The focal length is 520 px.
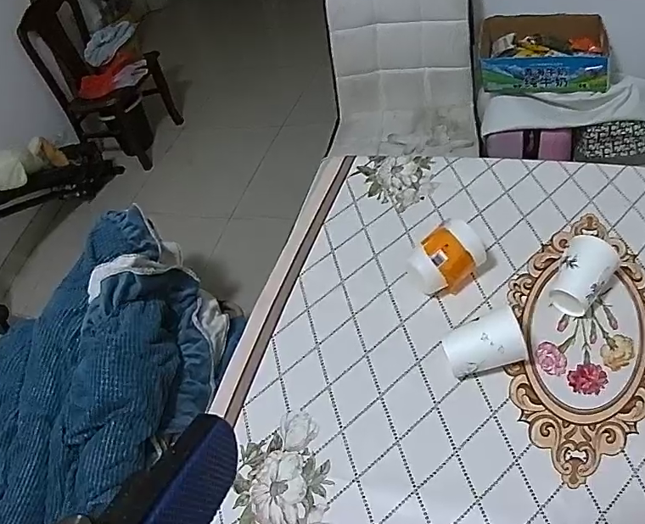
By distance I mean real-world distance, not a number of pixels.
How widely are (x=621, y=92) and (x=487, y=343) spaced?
993mm

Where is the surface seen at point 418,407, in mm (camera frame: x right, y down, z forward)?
(108, 170, 582)

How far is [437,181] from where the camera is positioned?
2.700ft

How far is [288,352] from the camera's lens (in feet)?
2.228

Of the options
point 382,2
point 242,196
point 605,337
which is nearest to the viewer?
point 605,337

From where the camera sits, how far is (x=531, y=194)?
75.5cm

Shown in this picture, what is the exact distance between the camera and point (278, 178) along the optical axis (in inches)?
82.89

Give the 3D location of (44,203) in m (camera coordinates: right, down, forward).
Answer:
(-1.398, -0.281, 2.311)

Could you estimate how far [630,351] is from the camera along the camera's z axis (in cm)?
54.6

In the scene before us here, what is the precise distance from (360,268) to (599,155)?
2.805 ft

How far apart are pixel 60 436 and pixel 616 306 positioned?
1089mm

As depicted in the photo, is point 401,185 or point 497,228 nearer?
point 497,228

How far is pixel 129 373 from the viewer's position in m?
1.015

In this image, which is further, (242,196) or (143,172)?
(143,172)

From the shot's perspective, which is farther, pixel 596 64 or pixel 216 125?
pixel 216 125

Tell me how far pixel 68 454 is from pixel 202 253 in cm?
105.3

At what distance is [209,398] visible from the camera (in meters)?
1.121

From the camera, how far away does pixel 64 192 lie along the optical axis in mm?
2215

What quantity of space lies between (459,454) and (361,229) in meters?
0.379

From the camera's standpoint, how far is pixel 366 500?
526 mm

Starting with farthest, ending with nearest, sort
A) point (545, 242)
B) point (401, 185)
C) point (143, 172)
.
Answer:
point (143, 172) → point (401, 185) → point (545, 242)

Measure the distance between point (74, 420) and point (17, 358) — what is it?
0.364m

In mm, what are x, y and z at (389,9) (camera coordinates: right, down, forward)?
(154, -681, 1283)
